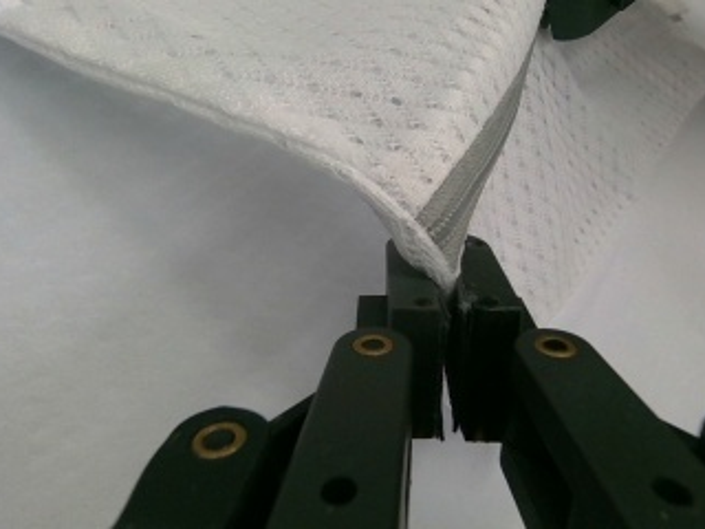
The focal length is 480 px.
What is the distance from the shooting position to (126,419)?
0.344 feet

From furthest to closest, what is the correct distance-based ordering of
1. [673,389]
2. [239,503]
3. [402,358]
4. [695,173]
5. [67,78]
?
[695,173] > [673,389] > [67,78] > [402,358] > [239,503]

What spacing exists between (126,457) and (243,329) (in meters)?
0.04

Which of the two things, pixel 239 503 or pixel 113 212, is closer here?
pixel 239 503

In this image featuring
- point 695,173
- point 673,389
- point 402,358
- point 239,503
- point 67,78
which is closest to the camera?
point 239,503

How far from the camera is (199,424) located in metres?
0.06

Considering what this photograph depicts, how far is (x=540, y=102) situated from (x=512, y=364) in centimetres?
14.6

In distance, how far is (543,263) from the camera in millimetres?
160

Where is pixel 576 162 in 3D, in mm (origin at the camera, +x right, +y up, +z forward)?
(89, 41, 184)

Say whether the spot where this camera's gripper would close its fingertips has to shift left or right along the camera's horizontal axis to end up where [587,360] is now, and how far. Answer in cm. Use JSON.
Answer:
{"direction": "right", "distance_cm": 1.7}

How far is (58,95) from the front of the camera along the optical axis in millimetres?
120

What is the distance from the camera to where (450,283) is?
0.09m

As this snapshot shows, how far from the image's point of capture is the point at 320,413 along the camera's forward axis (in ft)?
0.20

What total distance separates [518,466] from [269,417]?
6.2cm

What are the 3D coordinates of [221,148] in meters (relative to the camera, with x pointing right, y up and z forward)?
(-0.034, 0.031, 0.130)

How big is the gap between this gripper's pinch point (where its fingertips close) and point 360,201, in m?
0.03

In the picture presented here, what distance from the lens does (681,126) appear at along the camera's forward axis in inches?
8.77

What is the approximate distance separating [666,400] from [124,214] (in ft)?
0.60

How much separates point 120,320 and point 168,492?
6.7cm

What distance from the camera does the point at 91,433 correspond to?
10.2 cm

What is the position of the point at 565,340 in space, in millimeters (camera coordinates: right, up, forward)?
(34, -12, 73)

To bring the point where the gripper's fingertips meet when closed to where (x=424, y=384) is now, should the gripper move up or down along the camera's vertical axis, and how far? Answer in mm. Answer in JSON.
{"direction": "down", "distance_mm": 18}

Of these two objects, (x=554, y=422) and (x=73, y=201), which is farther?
(x=73, y=201)

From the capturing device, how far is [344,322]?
129 mm

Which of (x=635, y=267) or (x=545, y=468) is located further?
(x=635, y=267)

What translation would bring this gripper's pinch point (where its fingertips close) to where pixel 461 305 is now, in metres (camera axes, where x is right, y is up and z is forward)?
(0.001, -0.005, -0.029)
